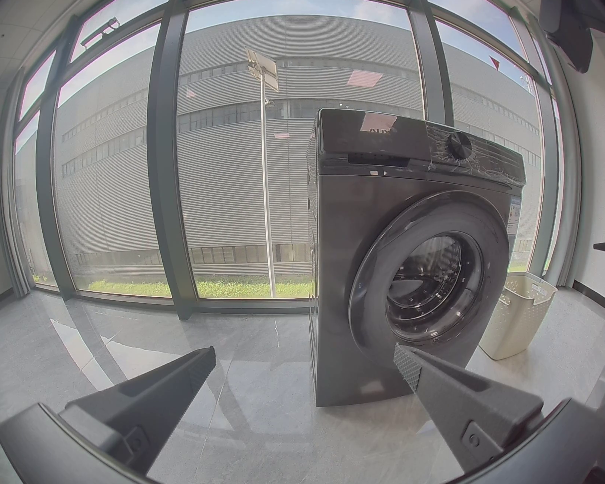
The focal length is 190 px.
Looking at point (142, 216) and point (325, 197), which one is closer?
point (325, 197)

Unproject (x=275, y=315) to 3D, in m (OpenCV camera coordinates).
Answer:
(-0.159, 0.427, 1.058)

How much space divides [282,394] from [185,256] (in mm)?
891

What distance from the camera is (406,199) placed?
340 mm

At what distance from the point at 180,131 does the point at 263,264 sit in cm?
88.7

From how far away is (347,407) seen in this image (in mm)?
512

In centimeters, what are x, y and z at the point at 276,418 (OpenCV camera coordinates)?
(-8.3, 57.8, 48.0)

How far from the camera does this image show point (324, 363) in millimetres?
443

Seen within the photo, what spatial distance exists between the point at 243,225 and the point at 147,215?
613 mm

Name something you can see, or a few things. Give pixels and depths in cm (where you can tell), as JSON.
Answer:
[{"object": "washer", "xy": [344, 265], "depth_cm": 37.3}, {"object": "window wall", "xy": [166, 189]}, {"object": "basket", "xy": [515, 313]}]

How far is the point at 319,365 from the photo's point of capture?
0.447 metres

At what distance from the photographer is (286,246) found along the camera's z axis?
1.041m

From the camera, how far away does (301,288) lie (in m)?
1.111

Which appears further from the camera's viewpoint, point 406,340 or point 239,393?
point 239,393

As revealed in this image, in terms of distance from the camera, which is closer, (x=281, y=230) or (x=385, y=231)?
(x=385, y=231)

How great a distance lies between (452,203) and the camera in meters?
0.344

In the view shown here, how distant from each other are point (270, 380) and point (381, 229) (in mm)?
689

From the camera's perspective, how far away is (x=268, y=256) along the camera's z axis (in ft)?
3.444
